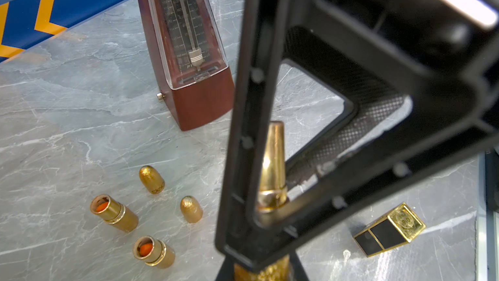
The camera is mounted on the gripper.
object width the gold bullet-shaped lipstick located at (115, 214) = 0.8 inches.
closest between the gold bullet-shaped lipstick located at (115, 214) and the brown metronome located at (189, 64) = The gold bullet-shaped lipstick.
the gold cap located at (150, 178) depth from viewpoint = 9.3 inches.
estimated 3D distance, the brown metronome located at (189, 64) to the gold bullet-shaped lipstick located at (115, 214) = 6.4 inches.
